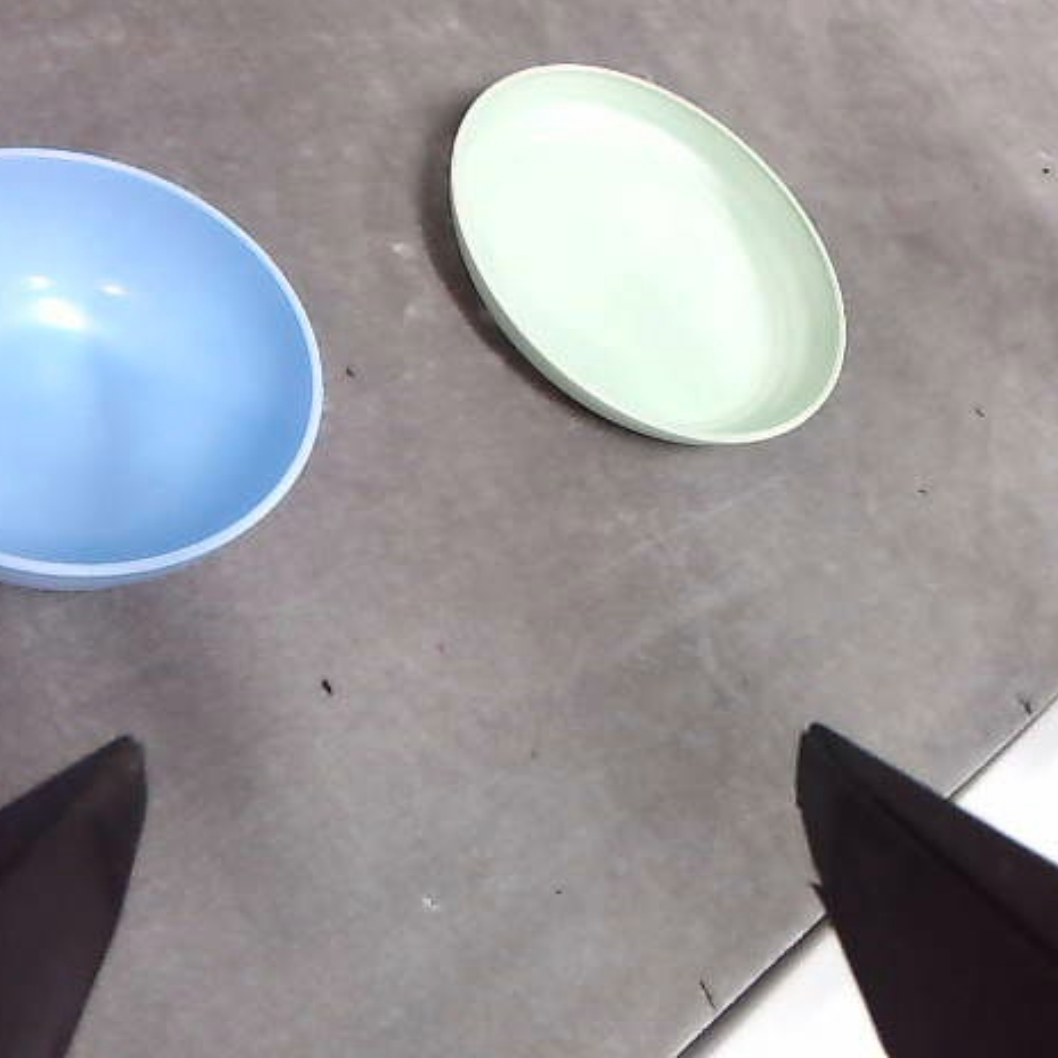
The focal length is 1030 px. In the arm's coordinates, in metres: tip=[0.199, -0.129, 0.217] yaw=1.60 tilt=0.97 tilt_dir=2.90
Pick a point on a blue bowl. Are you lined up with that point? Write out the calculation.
Blue bowl: at (55, 363)
Spot straight below the gripper: (217, 991)
Offset right in the picture ≈ -0.077 m
Offset up in the picture ≈ 0.175 m
Picture right, in the arm's axes = (cos(yaw), sin(yaw)) = (cos(1.60), sin(1.60)) = (-0.029, 1.000)
Picture up, in the arm's axes = (-sin(yaw), cos(yaw)) = (-1.000, -0.029)
Move = offset right · picture right + offset up · picture up = -0.077 · (-0.029, 1.000) + 0.175 · (-1.000, -0.029) = (-0.173, -0.082) m
New position = tip + move = (0.199, -0.129) + (-0.173, -0.082) = (0.026, -0.211) m
Length of the move = √((-0.173)² + (-0.082)²) = 0.191 m
Lined up (within 0.02 m)? 0.191 ≥ 0.02, so no
